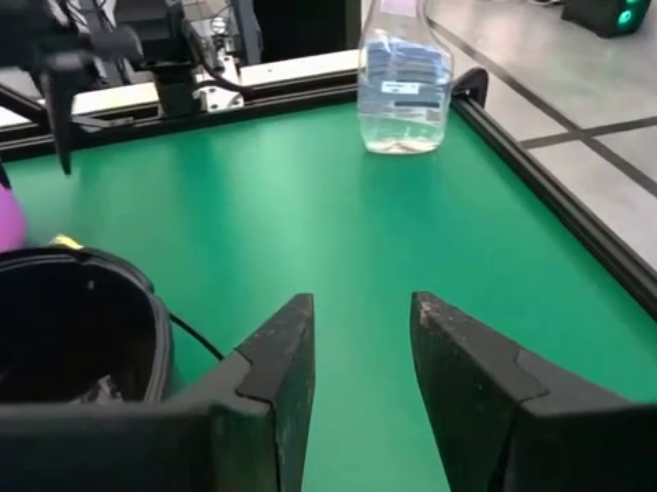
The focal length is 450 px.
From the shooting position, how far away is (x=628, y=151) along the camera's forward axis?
76.38 inches

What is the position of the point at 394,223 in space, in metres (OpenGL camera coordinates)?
(0.066, 0.023, -0.448)

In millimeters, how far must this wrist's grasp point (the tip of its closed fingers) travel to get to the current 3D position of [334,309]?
268

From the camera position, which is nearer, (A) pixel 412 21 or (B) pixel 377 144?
(A) pixel 412 21

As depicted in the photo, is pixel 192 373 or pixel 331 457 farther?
pixel 192 373

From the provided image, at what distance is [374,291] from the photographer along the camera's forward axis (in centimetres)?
38.6

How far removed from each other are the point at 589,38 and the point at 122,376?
340.1 cm

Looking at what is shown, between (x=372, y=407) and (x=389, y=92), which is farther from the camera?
(x=389, y=92)

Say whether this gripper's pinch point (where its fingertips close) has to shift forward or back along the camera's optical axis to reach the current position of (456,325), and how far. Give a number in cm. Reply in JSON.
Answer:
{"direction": "back", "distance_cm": 2.4}

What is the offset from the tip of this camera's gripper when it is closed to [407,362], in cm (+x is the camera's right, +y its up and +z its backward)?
(5.1, -7.0, -22.6)

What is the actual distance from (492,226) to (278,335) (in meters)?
0.396

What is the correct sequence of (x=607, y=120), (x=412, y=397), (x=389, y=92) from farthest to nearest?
(x=607, y=120) → (x=389, y=92) → (x=412, y=397)

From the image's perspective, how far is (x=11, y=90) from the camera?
0.529 m

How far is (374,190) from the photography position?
0.488 meters

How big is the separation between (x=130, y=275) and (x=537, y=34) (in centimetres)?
337.5

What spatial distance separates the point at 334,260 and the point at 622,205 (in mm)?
1688

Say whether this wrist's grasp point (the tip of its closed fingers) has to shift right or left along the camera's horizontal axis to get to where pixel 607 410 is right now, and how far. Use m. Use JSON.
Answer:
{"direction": "right", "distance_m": 0.020}

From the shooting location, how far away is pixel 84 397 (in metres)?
0.303

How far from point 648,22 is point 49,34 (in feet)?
12.213

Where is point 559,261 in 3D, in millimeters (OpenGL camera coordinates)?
(205, -14, -400)

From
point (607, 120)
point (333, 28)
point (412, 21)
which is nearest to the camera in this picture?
point (412, 21)

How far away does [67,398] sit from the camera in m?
0.301

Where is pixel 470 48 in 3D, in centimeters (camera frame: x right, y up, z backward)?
(90.3, 126.2, -284.5)

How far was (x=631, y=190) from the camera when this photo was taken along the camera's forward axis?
5.742 feet

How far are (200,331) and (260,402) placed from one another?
0.325 meters

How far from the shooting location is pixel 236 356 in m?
0.072

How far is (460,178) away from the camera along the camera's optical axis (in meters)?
0.496
